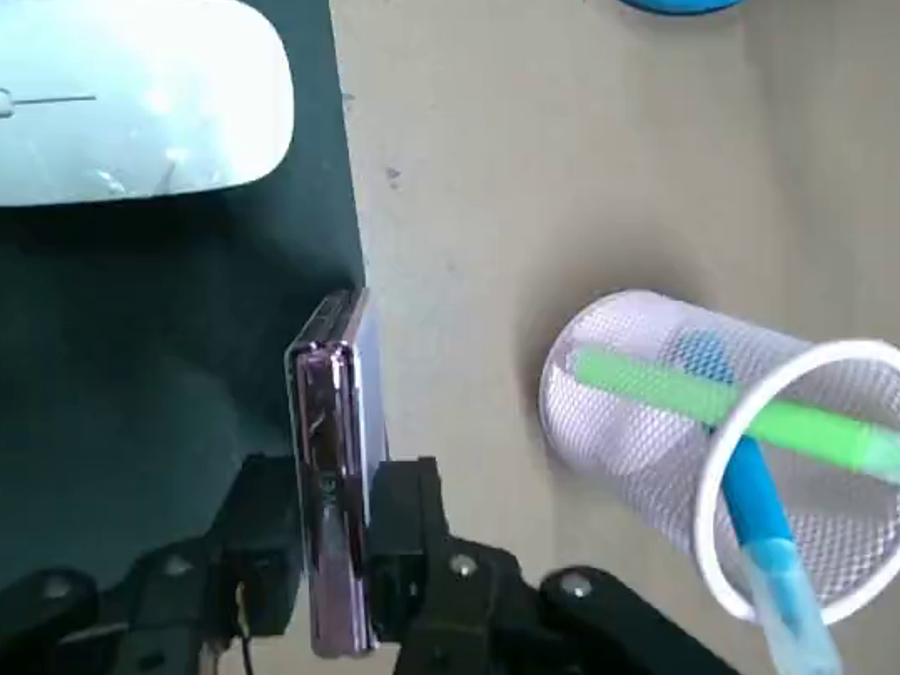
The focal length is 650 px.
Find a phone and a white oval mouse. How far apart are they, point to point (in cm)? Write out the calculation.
Phone: at (333, 361), depth ~ 12.2 cm
White oval mouse: at (69, 96), depth ~ 17.9 cm
Offset in the image plane ~ 10.3 cm
Depth offset = 17.9 - 12.2 = 5.7 cm
Distance = sqrt(offset in the image plane**2 + depth offset**2) = sqrt(10.3**2 + 5.7**2) = 11.8 cm
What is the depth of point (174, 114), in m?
0.187
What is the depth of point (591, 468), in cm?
24.2
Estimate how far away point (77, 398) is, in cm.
21.8
